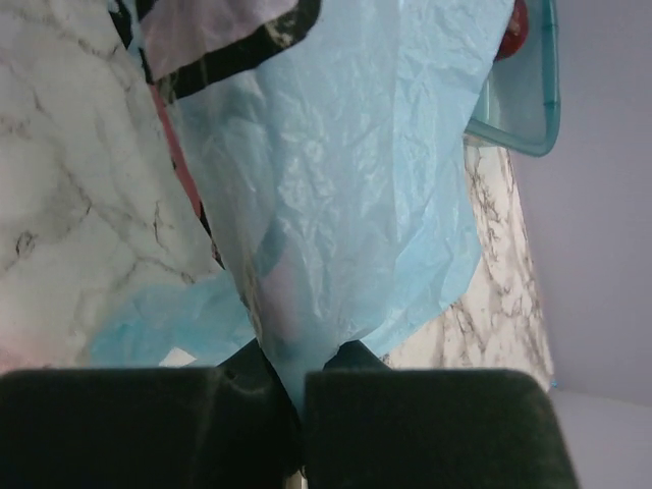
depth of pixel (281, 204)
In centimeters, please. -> 8.0 centimeters.
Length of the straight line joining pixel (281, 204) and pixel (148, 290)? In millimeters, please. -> 205 millimeters.
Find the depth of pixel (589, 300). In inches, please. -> 23.6 inches.
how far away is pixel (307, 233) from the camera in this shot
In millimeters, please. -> 83 millimeters.
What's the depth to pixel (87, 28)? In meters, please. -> 0.233 meters.
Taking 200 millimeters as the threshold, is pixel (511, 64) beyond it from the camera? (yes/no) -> Yes.
